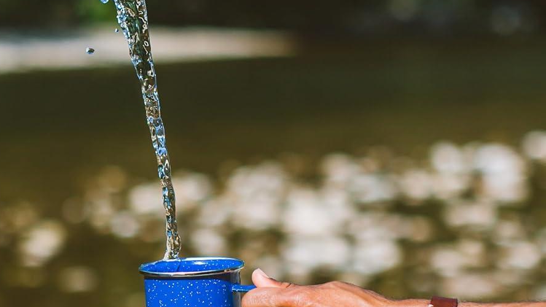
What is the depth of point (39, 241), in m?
7.172
